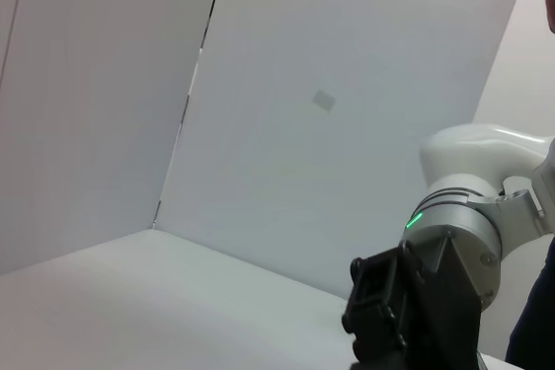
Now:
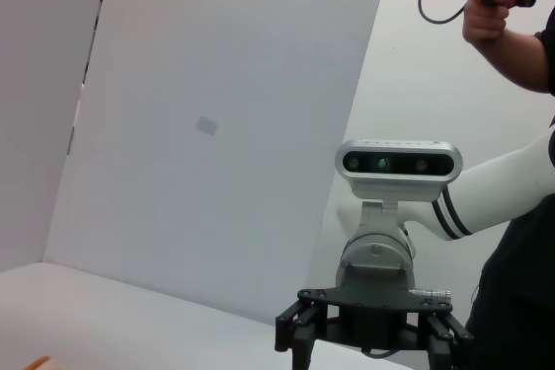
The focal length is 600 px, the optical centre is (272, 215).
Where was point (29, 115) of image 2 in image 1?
[150, 85]
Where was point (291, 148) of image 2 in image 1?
[413, 128]
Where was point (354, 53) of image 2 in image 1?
[491, 27]
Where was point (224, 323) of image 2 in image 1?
[331, 306]
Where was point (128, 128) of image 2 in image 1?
[242, 99]
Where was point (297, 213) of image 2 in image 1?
[413, 197]
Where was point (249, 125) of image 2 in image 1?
[368, 101]
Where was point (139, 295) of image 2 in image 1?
[246, 270]
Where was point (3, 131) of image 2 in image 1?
[126, 101]
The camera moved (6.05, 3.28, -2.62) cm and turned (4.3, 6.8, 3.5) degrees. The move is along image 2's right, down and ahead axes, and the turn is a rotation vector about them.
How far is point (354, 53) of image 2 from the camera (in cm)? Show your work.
Same point in image 1: (491, 27)
Lens distortion: small
With the camera's turn undone = (491, 27) rotated by (-4.3, -6.8, -3.5) degrees = (400, 71)
Disparity in x = 400 - 354 = 46 px
Pixels from centre = 400 - 272 = 128 px
Depth = (focal length * move right - pixels from centre * move ahead) / disparity = (600 * 6.05 - 128 * (-2.62)) / 46 = (3630 - (-335.36)) / 46 = 3965.36 / 46 = 86.2 cm
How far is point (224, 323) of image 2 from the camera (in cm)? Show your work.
Same point in image 1: (331, 306)
Lens distortion: small
With the camera's turn undone = (331, 306) rotated by (-4.3, -6.8, -3.5) degrees = (267, 350)
Disparity in x = 267 - 224 = 43 px
Pixels from centre = 267 - 272 = -5 px
Depth = (focal length * move right - pixels from centre * move ahead) / disparity = (600 * 6.05 - (-5) * (-2.62)) / 43 = (3630 - 13.1) / 43 = 3616.9 / 43 = 84.1 cm
